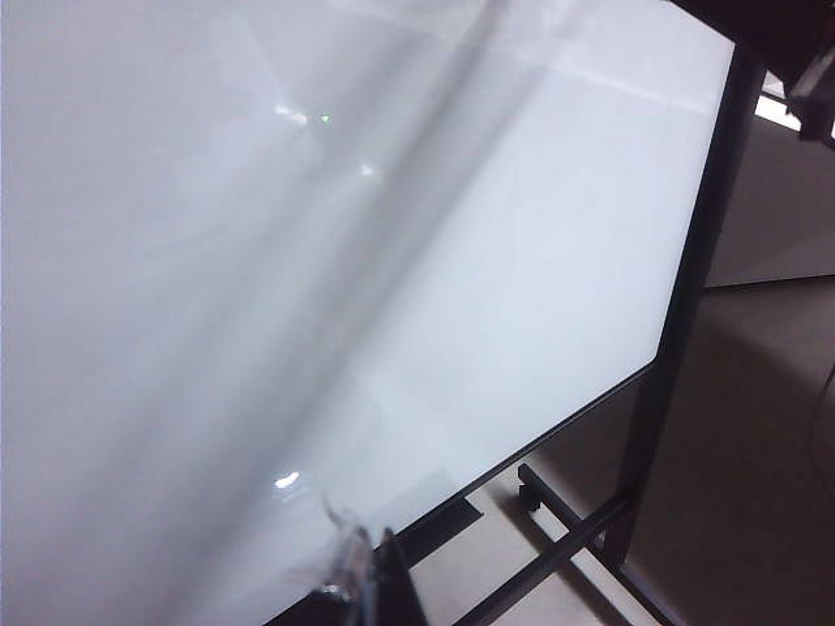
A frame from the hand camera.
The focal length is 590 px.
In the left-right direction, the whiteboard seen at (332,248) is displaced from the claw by 54 mm left.
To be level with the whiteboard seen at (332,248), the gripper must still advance 280 mm.
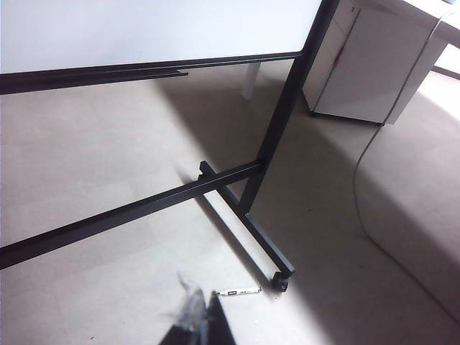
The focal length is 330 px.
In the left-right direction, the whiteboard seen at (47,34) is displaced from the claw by 226 mm left.
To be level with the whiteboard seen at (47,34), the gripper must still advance 366 mm.
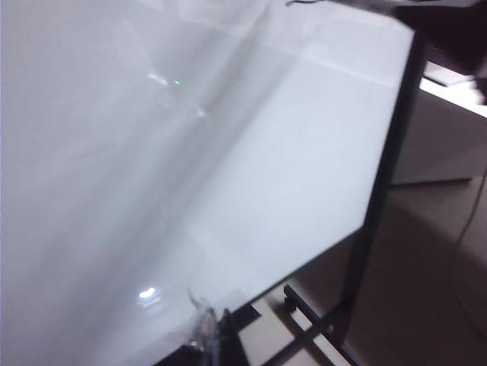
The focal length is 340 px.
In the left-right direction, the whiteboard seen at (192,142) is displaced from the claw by 56 mm left.
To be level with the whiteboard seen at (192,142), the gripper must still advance 283 mm.
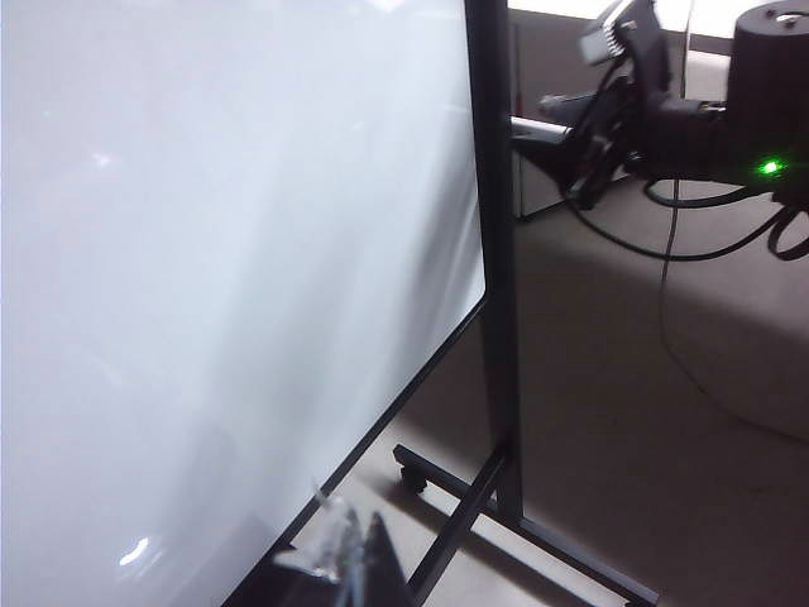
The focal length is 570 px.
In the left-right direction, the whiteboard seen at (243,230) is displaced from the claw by 89 mm left.
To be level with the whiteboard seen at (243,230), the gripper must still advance 235 mm.
